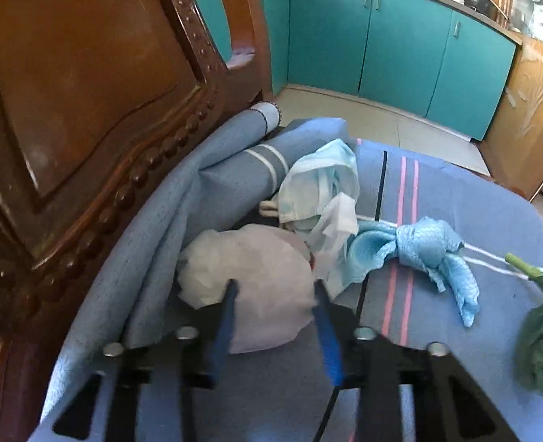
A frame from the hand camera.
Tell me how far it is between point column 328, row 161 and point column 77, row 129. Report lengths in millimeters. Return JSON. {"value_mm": 145}
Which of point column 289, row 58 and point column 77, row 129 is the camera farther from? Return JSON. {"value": "point column 289, row 58"}
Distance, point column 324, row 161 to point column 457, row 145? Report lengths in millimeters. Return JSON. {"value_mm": 1459}
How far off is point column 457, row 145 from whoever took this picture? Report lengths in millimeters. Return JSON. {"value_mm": 1096}
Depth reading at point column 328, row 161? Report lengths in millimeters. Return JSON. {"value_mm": 160}
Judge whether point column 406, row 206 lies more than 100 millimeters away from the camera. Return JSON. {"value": true}
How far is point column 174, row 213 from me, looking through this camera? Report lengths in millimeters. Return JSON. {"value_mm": 113}
